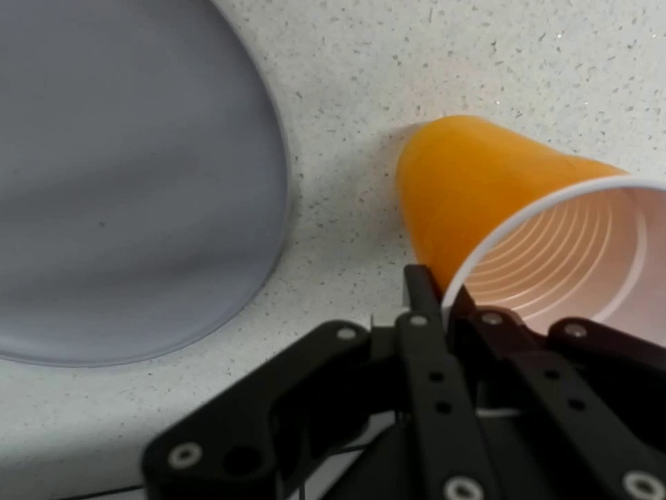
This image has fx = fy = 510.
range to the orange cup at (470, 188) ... 157 mm.
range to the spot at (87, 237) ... 288 mm.
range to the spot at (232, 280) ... 303 mm.
